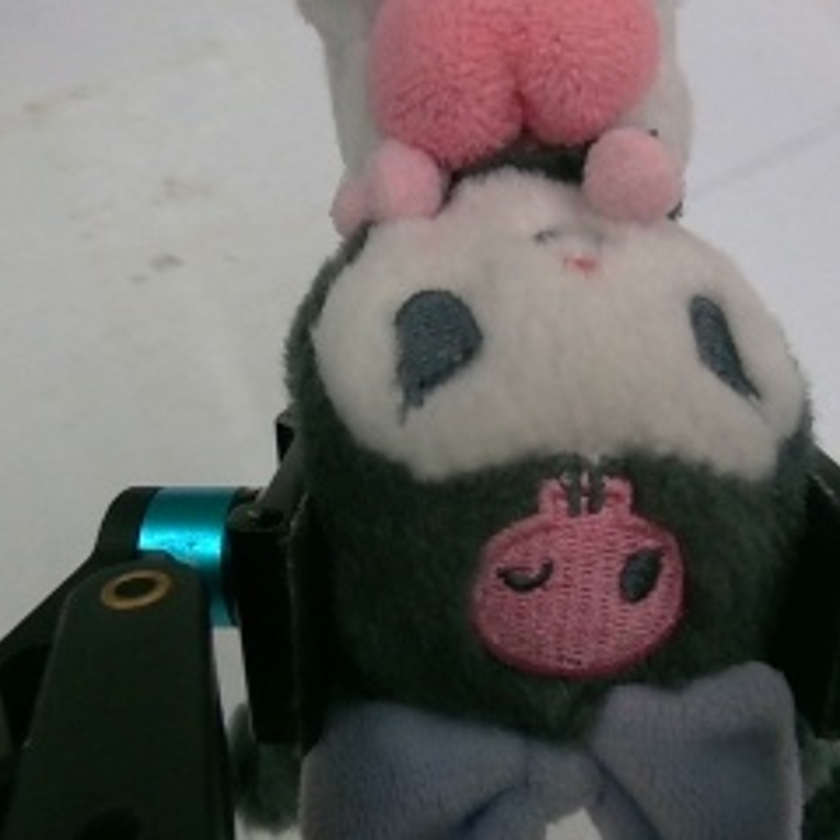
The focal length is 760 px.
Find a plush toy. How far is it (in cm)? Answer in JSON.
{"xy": [467, 78], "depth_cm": 6.1}
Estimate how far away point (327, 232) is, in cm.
24.6
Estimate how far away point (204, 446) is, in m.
0.210
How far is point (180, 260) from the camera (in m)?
0.243
